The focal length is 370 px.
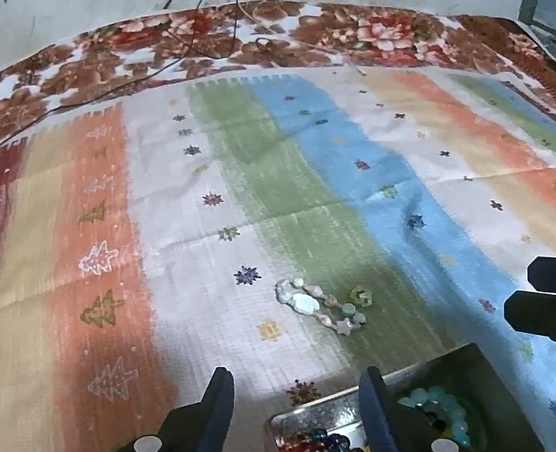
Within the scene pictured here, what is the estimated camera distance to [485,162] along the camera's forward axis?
1.632 ft

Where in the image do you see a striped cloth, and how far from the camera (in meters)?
(170, 253), 0.342 meters

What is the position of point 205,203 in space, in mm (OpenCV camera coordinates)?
(-79, -26, 399)

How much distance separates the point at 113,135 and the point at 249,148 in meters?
0.222

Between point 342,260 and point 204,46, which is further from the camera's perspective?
point 204,46

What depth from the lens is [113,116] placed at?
0.571 meters

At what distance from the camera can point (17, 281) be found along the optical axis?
12.40 inches

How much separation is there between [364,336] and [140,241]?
0.764ft

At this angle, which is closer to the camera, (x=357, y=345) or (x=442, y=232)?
(x=357, y=345)

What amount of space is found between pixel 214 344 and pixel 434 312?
0.191 meters

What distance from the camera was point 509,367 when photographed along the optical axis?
24.3 centimetres

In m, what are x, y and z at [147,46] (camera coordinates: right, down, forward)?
(-0.326, -0.463, 0.811)

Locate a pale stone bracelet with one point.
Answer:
(320, 304)

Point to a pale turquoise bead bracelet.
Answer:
[445,411]

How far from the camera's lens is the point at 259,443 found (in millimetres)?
212

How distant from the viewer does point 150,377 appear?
0.800 ft

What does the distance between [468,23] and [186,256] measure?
1243mm

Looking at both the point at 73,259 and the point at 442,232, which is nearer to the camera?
the point at 73,259

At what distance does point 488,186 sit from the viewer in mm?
449

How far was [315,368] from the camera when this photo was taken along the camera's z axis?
10.17 inches
